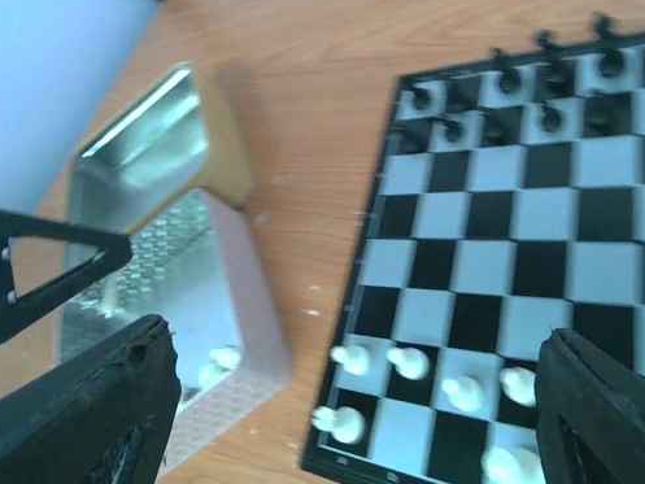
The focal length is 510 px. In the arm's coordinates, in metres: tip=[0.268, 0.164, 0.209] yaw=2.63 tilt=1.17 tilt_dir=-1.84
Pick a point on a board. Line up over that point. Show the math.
Board: at (620, 234)
Spot straight below the gripper: (568, 451)
Gap right in the picture ≈ 0.048 m
Gap up in the picture ≈ 0.096 m
Picture right, in the arm's axes = (cos(yaw), sin(yaw)) = (cos(2.63), sin(2.63)) = (-0.872, 0.490)
Picture up, in the arm's axes = (-sin(yaw), cos(yaw)) = (-0.490, -0.872)
Move = gap right × picture right + gap up × picture up = 0.048 × (-0.872, 0.490) + 0.096 × (-0.490, -0.872) = (-0.089, -0.060) m
Target = tip + move = (0.268, 0.164) + (-0.089, -0.060) = (0.179, 0.104) m
Length of the move = √((-0.089)² + (-0.060)²) = 0.107 m
Lined up before moving (within 0.02 m)? 0.107 ≥ 0.02, so no
